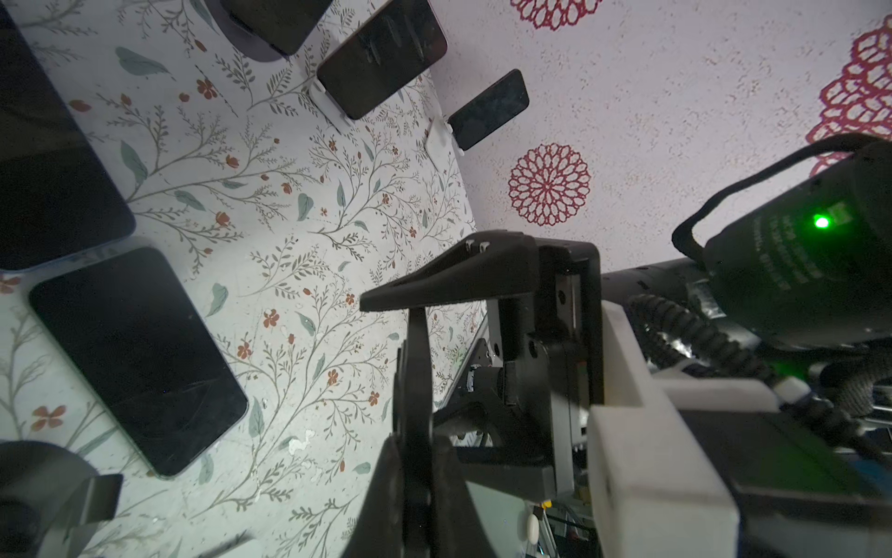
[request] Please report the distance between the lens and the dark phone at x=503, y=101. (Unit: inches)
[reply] 22.1 in.
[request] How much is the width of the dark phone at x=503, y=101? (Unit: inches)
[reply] 2.6 in.
